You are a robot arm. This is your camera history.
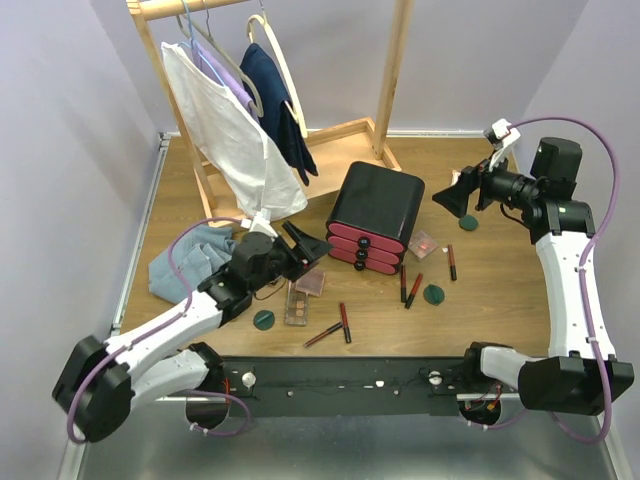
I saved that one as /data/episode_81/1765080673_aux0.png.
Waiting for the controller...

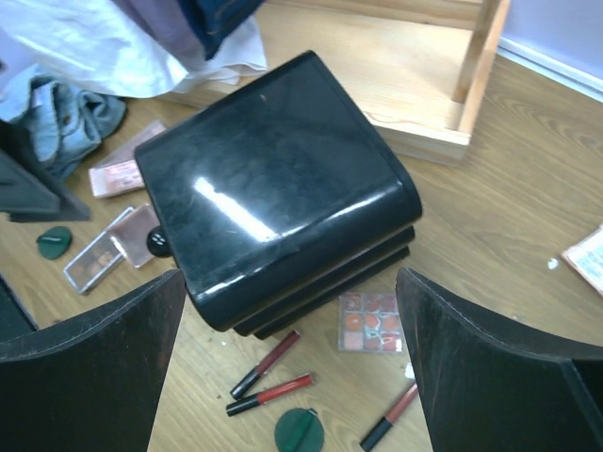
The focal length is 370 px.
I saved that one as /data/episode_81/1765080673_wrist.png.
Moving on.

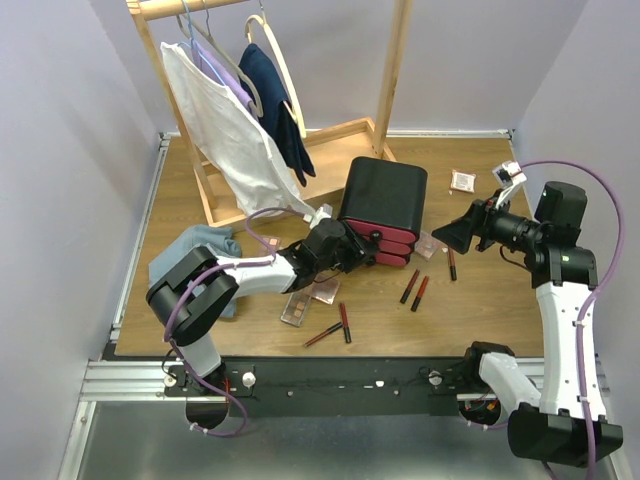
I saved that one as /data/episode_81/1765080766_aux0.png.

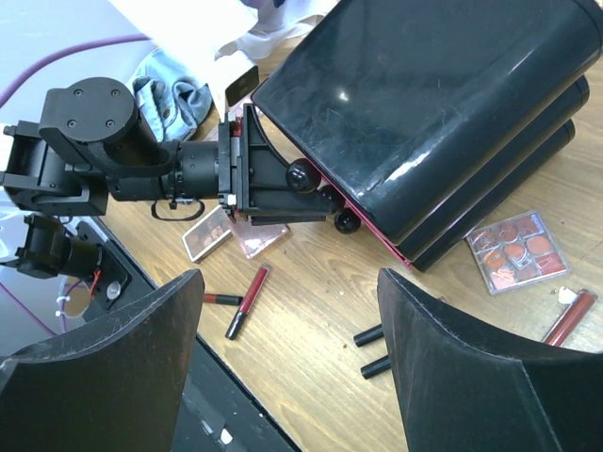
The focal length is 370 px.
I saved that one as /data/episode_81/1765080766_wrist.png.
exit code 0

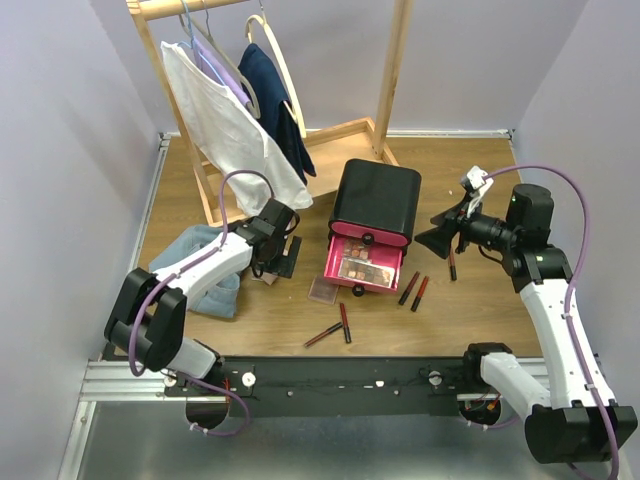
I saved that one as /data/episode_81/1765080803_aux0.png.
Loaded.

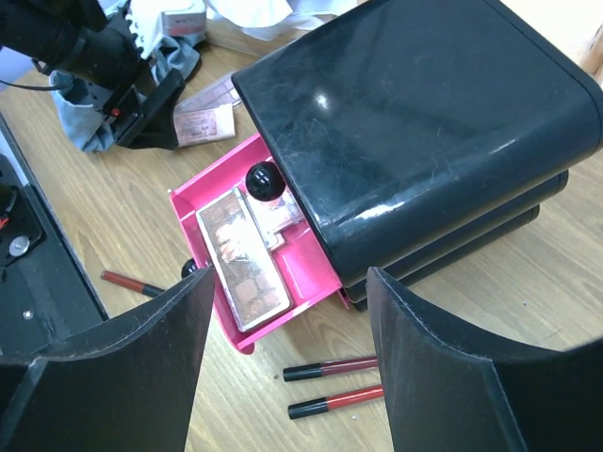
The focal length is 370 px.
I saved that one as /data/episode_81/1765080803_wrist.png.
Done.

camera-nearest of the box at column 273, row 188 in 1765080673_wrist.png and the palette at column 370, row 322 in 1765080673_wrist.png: the box
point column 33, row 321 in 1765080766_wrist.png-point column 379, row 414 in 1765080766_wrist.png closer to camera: point column 379, row 414 in 1765080766_wrist.png
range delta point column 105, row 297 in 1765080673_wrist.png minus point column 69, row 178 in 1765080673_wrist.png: -3.1 inches
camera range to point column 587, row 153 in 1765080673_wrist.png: 17.6 inches
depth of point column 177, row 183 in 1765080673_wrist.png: 12.2 inches
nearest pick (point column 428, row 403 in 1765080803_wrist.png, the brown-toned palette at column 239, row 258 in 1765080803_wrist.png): point column 428, row 403 in 1765080803_wrist.png
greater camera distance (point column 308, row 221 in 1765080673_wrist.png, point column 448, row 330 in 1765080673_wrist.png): point column 308, row 221 in 1765080673_wrist.png
